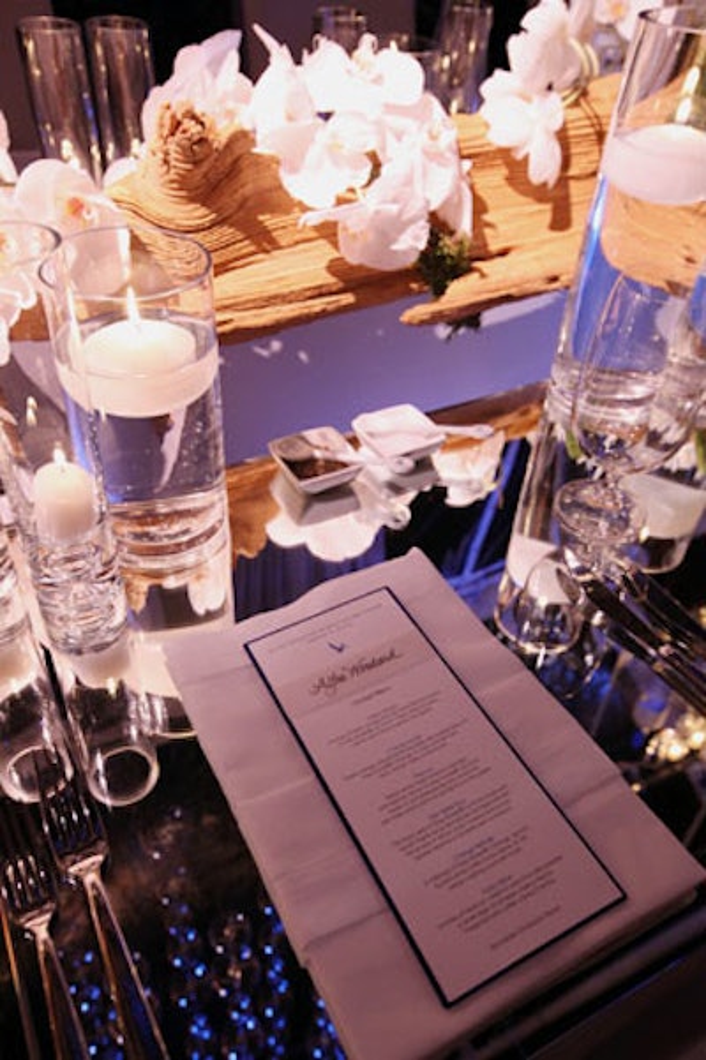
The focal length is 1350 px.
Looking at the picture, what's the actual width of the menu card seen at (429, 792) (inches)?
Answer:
3.5
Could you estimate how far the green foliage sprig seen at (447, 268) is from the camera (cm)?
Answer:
102.5
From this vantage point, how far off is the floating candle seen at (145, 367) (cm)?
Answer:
77.9
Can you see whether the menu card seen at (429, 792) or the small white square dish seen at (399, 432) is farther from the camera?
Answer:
small white square dish
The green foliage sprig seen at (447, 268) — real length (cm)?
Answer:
8.1
